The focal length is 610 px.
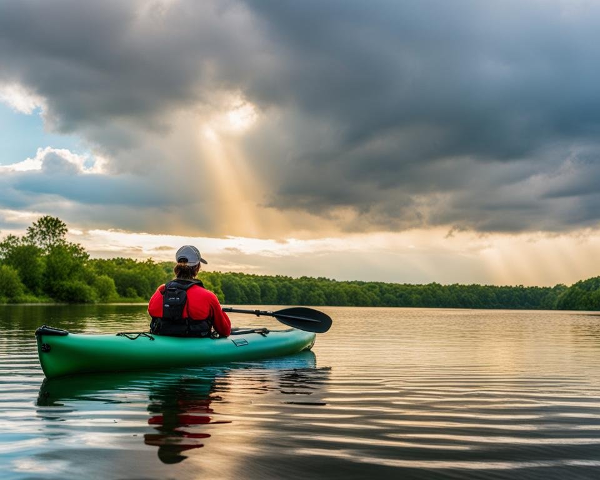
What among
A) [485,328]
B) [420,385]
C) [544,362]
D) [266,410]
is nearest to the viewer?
[266,410]

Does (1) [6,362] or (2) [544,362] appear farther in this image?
(2) [544,362]

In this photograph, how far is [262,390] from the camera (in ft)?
25.7

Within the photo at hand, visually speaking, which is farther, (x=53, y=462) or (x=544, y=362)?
(x=544, y=362)

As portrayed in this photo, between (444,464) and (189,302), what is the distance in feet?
20.1

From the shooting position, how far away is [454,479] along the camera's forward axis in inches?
149

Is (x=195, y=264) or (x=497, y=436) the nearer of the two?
(x=497, y=436)

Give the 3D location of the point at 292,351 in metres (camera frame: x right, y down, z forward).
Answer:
(-0.16, 2.41, 13.21)

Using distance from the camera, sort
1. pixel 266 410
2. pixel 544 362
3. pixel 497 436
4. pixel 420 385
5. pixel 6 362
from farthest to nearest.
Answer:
pixel 544 362, pixel 6 362, pixel 420 385, pixel 266 410, pixel 497 436

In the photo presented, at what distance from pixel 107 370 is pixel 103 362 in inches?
7.6

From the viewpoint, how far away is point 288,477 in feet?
12.3

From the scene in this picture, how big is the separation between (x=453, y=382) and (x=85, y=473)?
6.42m

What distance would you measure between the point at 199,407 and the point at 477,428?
2819 millimetres

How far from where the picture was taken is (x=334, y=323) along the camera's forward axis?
3250 cm

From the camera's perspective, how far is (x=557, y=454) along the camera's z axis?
4.48 m

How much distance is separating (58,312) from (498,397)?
35874 mm

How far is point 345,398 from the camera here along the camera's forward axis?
723 cm

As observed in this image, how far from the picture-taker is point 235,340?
36.4 ft

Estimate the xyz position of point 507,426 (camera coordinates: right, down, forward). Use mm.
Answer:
(1890, 1697, 5570)

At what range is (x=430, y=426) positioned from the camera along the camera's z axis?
549 centimetres

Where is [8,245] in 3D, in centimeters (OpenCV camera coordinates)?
(-3728, 76, 7831)

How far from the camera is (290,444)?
466 centimetres

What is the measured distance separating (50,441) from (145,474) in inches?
53.3
